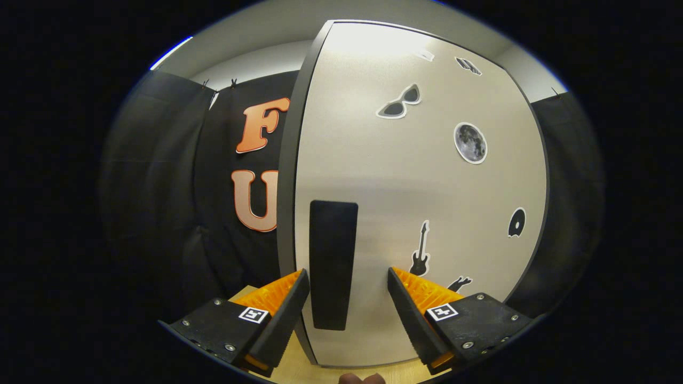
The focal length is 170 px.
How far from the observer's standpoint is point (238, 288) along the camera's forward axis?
685 mm

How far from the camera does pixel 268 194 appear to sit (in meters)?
0.640

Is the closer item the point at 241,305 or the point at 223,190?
the point at 241,305

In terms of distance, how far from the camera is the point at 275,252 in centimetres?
65.5

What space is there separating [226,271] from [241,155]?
0.679 metres

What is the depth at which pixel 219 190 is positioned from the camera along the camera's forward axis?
67.0 centimetres

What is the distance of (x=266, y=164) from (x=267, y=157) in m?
0.034

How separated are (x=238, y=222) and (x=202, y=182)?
0.333 meters

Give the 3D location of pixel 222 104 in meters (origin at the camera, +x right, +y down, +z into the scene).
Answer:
(-0.740, -0.647, 0.682)

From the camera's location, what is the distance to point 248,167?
65.5 cm

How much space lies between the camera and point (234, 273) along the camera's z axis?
0.684 m

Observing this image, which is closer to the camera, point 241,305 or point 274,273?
point 241,305

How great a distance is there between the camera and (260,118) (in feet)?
2.165

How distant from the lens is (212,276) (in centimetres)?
63.3

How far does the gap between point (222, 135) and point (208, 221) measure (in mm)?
507

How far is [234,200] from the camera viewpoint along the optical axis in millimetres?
666

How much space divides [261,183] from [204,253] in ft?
1.792

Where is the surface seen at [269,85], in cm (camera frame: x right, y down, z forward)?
(-41.3, -69.9, 67.5)

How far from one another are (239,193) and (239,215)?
11.3 centimetres

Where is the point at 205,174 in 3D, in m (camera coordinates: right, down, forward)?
(-0.717, -0.142, 0.664)
